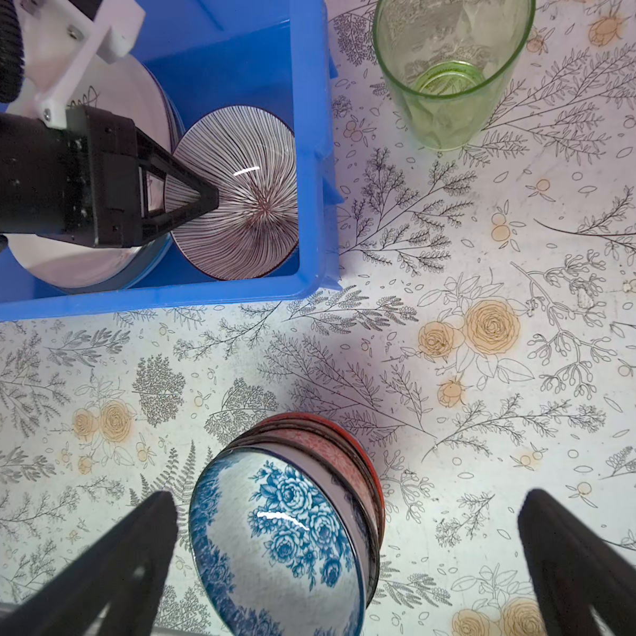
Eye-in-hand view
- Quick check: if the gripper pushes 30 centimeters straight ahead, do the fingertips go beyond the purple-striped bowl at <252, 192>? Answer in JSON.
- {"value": true}
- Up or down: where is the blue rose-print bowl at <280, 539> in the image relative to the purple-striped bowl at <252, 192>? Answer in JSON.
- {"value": "down"}
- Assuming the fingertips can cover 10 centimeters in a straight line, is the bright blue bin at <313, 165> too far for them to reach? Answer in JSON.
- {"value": true}
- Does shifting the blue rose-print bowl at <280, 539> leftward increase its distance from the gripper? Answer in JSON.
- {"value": true}
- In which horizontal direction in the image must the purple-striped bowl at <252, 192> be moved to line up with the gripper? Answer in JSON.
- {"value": "right"}
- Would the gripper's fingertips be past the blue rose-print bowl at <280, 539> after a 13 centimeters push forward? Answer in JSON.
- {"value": true}
